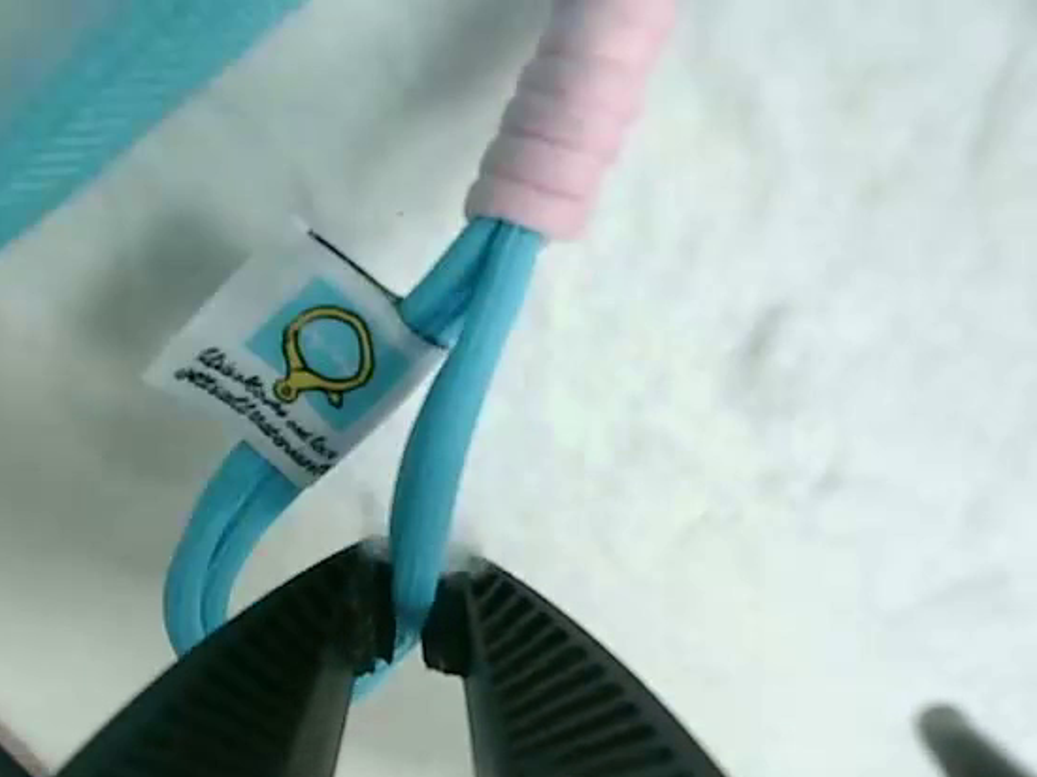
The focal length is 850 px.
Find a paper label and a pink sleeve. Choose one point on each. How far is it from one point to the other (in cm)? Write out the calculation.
Paper label: pixel (304, 359), depth ≈ 11.8 cm
Pink sleeve: pixel (576, 112), depth ≈ 10.2 cm
Difference across the image ≈ 4.5 cm
Depth difference = 11.8 − 10.2 = 1.6 cm
Straight-line distance = √(difference across the image² + depth difference²) = √(4.5² + 1.6²) = 4.8 cm
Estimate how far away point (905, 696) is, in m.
0.228
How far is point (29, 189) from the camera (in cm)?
10.9
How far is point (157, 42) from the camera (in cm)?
9.9
